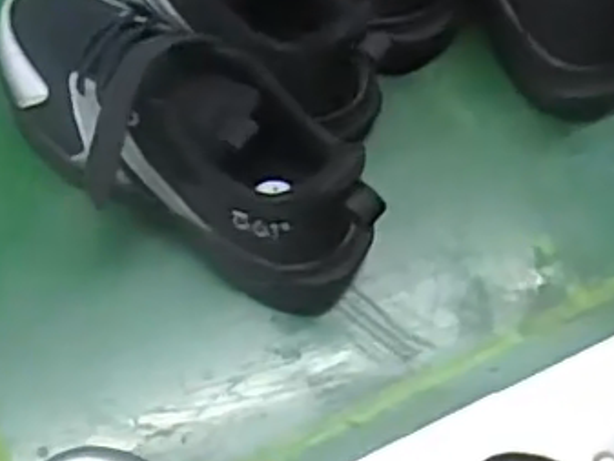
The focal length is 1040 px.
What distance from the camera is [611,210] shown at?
0.626m

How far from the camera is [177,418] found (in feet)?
1.812

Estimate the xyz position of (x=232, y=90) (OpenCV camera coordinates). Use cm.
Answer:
(-3.8, -7.0, 52.0)

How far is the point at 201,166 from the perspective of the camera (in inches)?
20.91

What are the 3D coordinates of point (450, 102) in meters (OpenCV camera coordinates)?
(0.085, -0.077, 0.646)

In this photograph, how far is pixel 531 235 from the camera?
61.7cm

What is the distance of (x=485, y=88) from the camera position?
0.653 m

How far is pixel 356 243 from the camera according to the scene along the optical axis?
57.3 centimetres

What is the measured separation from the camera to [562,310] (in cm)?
60.0

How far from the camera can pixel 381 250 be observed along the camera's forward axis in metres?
0.611

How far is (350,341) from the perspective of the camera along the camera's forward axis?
583 millimetres
